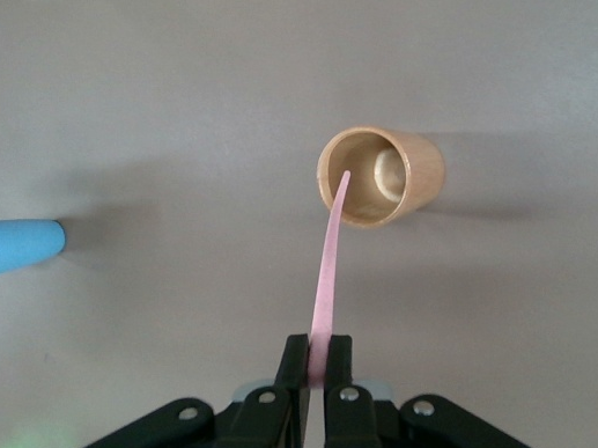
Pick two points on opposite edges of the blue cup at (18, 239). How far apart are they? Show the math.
Actual size: about 7.0 cm
Endpoints: (17, 219), (21, 267)
Size in the image = sqrt((21 - 17)^2 + (267 - 219)^2) = 48 px
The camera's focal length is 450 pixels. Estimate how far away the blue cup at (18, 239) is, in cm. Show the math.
Distance from the camera = focal length * actual size / size in the image = 450 * 7.0 / 48 = 65.6 cm
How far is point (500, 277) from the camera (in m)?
0.440
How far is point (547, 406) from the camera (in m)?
0.434
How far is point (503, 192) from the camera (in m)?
0.430
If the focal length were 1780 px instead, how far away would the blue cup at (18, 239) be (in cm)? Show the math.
Distance from the camera = focal length * actual size / size in the image = 1780 * 7.0 / 48 = 259.6 cm
